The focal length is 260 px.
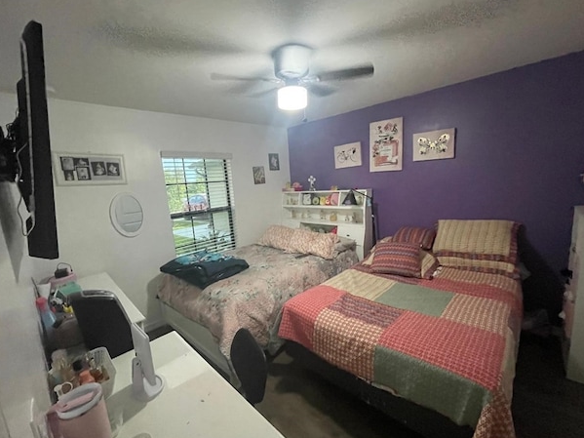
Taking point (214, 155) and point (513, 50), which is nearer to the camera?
point (513, 50)

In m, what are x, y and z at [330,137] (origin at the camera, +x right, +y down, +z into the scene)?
(0.53, -1.12, 3.52)

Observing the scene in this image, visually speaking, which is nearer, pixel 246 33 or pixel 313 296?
pixel 246 33

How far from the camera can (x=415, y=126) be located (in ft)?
9.11

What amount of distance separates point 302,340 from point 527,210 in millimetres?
2282

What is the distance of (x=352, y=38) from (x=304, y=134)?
2323 mm

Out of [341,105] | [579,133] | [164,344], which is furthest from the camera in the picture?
[341,105]

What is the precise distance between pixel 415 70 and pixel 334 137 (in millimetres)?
1454

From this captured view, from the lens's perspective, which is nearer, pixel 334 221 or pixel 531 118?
pixel 531 118

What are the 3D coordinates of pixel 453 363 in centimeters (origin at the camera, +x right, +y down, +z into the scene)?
(78, 70, 124)

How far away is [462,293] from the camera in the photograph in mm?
1893

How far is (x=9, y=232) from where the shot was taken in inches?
31.2

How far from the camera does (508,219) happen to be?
2397 millimetres

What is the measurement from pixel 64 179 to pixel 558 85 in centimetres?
411

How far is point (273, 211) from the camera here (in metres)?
3.91

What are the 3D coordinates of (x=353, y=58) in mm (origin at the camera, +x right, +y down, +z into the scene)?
(415, -1088, 1756)

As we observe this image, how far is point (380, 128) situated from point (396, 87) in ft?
1.96

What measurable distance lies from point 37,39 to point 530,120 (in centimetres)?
310

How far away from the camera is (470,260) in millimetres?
2304

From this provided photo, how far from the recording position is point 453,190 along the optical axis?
2.65 m

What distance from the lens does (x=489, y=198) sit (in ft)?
8.07

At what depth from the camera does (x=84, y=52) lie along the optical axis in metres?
1.48

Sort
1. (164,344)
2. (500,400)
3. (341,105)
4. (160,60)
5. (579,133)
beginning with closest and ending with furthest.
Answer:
(500,400) < (164,344) < (160,60) < (579,133) < (341,105)
